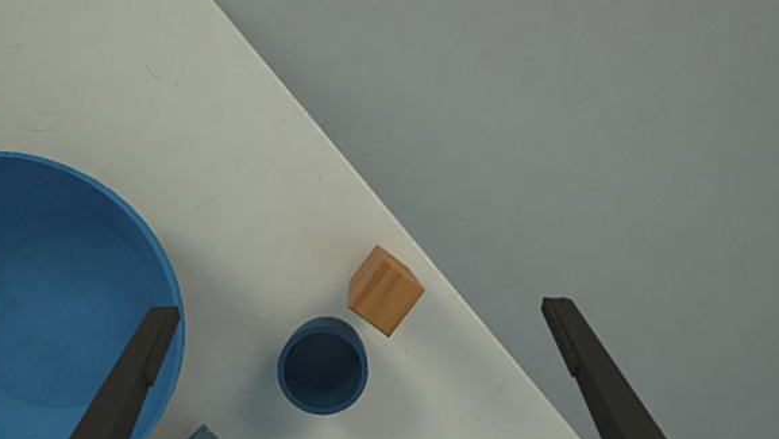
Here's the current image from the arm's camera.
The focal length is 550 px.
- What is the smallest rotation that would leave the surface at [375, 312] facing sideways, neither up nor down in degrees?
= 90
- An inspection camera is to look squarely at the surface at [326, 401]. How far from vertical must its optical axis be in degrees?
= 87
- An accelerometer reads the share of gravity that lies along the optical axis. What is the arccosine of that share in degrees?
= 4
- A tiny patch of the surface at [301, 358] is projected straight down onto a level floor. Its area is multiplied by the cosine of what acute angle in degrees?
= 0
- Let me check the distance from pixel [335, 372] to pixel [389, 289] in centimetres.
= 9.2
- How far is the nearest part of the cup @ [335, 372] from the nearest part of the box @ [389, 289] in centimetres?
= 1.8
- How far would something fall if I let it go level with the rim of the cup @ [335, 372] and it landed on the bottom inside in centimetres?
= 2.5
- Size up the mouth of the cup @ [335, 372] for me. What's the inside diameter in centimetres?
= 4.0
